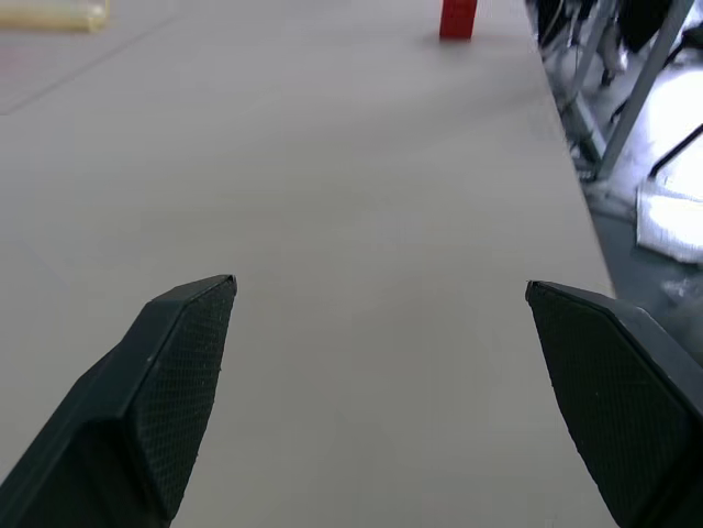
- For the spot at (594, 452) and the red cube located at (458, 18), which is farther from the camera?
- Farther: the red cube located at (458, 18)
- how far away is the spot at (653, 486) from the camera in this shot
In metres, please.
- Roughly 0.062 metres.
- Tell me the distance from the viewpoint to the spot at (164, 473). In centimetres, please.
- Maybe 6.4 centimetres.
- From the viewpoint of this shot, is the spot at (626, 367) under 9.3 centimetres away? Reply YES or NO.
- YES.
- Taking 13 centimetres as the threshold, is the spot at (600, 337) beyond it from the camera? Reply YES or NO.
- NO.
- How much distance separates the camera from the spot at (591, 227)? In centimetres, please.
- It's 23.0 centimetres away.
